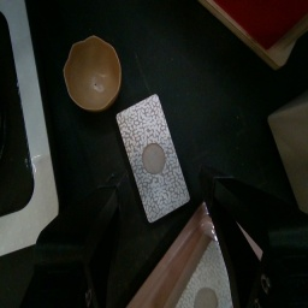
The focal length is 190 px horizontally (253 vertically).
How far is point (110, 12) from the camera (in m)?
0.17
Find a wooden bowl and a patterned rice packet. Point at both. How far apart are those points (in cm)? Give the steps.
Wooden bowl: pixel (93, 68), depth ≈ 15.7 cm
Patterned rice packet: pixel (153, 159), depth ≈ 14.7 cm
Difference in the image plane ≈ 7.5 cm
Depth difference = 15.7 − 14.7 = 1.0 cm
Total distance = √(difference in the image plane² + depth difference²) = √(7.5² + 1.0²) = 7.6 cm
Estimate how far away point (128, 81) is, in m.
0.17
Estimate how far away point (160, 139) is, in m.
0.15
